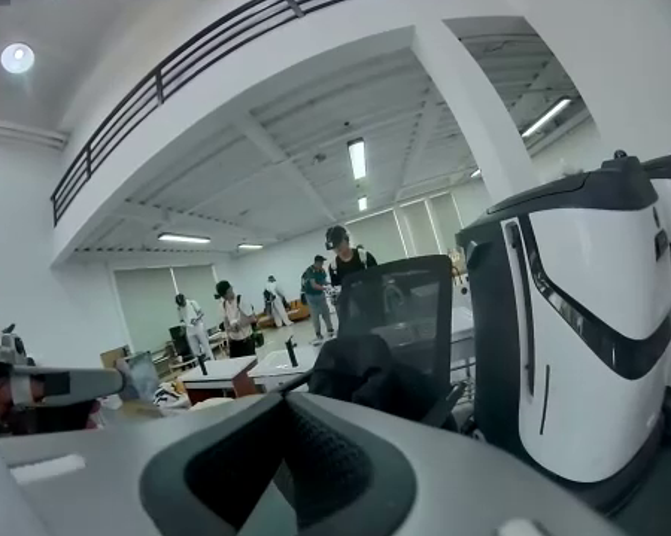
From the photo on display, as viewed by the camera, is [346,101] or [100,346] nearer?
[346,101]

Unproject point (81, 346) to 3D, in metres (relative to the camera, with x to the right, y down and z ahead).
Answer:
(-4.504, 1.370, 2.342)

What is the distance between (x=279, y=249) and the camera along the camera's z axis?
18.490ft

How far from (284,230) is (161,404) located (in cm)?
445.9

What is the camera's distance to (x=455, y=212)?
5.374 meters

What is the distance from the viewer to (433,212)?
5.488m

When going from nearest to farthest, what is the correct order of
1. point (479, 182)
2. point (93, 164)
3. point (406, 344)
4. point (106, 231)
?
1. point (406, 344)
2. point (93, 164)
3. point (106, 231)
4. point (479, 182)

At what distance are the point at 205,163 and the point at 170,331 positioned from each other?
4152 millimetres

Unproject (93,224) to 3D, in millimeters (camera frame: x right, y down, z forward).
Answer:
(-2965, -636, 1828)

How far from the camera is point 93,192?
163.0 cm

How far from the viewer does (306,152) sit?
2557 mm

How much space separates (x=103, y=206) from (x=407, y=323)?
3.025 m

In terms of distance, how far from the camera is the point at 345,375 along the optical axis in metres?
0.593

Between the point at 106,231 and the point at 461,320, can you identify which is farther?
the point at 106,231

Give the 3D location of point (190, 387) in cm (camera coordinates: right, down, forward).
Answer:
(-117.8, 100.5, 147.1)

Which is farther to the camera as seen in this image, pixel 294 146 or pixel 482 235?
pixel 294 146

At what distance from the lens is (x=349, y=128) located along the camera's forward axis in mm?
2647

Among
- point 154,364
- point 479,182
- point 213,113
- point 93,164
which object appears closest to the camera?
point 213,113

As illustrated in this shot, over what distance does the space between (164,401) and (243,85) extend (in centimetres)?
297.6

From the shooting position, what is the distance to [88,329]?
8.424ft

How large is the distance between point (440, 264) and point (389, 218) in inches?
209.59

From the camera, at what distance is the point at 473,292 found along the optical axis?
2.899 ft

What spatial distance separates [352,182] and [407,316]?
4261 mm
